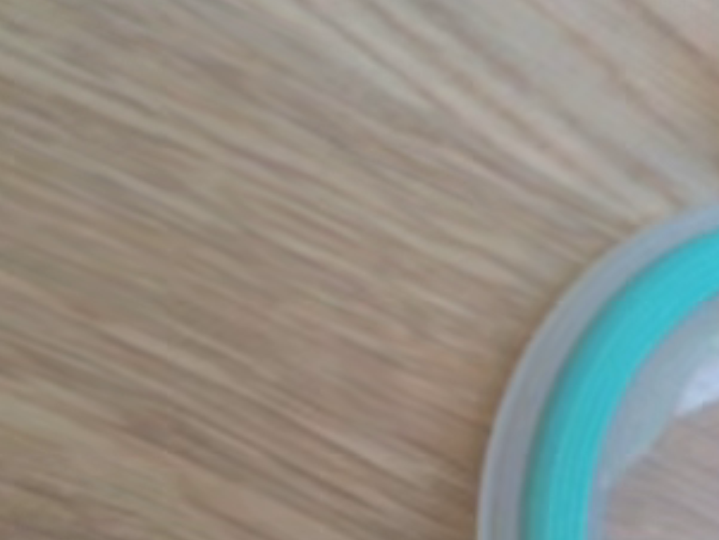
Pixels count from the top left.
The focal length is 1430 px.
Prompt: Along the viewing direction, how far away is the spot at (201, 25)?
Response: 14 cm.

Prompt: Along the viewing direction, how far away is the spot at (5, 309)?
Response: 14 cm.

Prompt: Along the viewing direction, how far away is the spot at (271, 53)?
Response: 15 cm.

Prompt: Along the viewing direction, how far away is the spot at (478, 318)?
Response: 15 cm.

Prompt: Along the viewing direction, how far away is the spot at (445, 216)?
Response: 15 cm.

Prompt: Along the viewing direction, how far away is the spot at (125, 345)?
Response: 14 cm.

